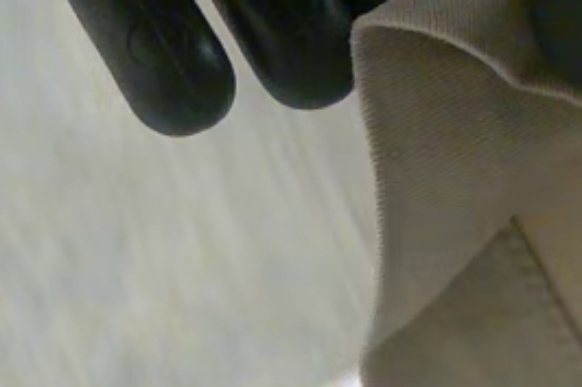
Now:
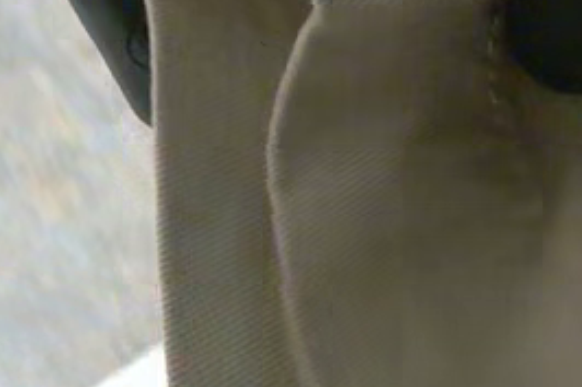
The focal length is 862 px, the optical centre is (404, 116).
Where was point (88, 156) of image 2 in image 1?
[18, 346]
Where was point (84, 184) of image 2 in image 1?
[10, 374]
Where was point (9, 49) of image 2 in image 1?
out of view
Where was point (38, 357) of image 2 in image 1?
out of view
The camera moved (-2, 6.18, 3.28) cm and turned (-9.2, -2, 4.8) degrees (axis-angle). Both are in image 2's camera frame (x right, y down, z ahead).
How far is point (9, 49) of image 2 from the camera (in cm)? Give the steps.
In image 1: out of view, so can't triangulate
Estimated depth ≈ 62.1 cm
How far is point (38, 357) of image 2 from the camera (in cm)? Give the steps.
In image 1: out of view, so can't triangulate
Estimated depth ≈ 66.3 cm
